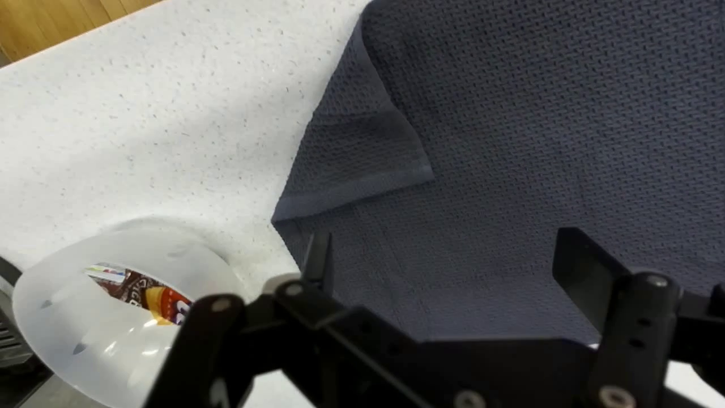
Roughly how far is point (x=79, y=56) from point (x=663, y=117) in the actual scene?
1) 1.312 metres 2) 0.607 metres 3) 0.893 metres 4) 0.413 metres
4
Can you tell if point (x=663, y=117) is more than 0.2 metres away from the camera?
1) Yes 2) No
1
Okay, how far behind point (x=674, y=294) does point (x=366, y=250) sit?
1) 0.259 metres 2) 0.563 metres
1
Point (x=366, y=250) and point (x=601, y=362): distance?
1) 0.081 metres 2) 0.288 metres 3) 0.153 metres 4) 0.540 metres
2
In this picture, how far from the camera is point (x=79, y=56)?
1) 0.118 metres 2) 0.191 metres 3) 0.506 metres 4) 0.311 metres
4
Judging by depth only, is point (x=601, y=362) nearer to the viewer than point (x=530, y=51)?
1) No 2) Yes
2
